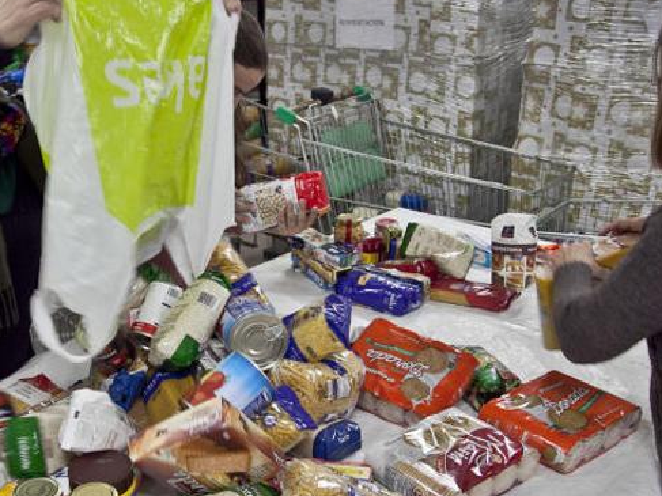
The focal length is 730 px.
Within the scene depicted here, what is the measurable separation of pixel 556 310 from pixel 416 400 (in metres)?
0.30

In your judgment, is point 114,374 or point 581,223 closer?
point 114,374

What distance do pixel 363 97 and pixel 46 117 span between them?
2358 millimetres

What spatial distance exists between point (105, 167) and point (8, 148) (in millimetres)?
510

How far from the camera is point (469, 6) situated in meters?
3.46

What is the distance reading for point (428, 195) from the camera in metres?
3.10

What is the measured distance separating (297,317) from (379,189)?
162 cm

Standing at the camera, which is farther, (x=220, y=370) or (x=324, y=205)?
(x=324, y=205)

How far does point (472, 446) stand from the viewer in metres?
1.23

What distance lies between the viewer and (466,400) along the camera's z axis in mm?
1475

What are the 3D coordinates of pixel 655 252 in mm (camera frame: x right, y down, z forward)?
(455, 6, 1122)

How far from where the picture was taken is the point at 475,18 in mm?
3454

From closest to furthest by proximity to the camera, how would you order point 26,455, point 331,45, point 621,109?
point 26,455 < point 621,109 < point 331,45

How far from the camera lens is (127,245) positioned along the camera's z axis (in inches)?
46.0

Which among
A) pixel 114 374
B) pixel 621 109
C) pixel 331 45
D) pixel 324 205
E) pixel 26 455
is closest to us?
pixel 26 455

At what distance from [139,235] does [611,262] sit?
0.85m

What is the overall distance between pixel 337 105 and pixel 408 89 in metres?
0.56

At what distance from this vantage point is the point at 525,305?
1919mm

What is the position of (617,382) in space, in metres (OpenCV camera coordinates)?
(0.58, 0.28, 1.61)

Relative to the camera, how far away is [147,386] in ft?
4.11

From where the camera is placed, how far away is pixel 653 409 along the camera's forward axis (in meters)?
1.34

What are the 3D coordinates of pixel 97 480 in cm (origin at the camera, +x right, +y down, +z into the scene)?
(-31, 31, 94)

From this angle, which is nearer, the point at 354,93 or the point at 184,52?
the point at 184,52
